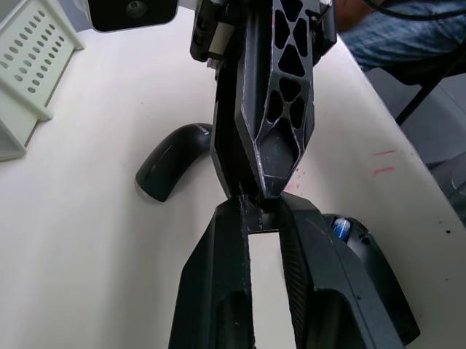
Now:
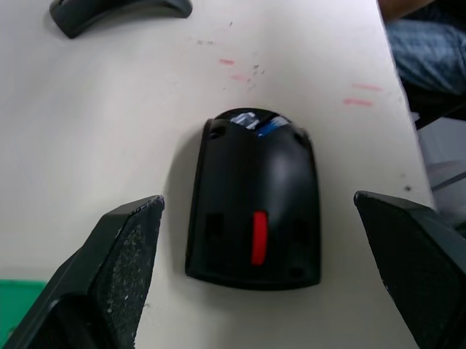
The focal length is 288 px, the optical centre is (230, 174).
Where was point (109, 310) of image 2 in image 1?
on the gripper
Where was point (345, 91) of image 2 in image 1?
[370, 164]
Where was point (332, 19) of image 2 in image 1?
[330, 96]
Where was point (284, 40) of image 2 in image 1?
hidden
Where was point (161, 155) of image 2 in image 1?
[273, 274]
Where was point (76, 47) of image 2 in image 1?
[170, 207]
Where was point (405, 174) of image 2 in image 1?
[442, 220]
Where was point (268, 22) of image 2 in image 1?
hidden
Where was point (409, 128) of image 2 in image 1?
[429, 176]
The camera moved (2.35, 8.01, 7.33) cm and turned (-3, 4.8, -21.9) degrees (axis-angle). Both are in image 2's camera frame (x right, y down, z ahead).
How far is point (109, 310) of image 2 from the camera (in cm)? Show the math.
Match in image 1: it moves with the camera, so can't triangulate
Estimated depth ≈ 5.9 cm
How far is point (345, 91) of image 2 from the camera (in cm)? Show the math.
Match in image 1: (370, 164)
Lens distortion: small
Without the rotation = (370, 164) rotated by (3, -4.8, 21.9) degrees = (338, 196)
Disparity in y = 196 - 91 = 105 px
Pixels from centre = 196 - 174 = 22 px
Depth = (focal length × move down - pixels from centre × move ahead) / disparity = (288 × 8.01 - 22 × 7.33) / 105 = (2306.88 - 161.26) / 105 = 2145.62 / 105 = 20.4 cm
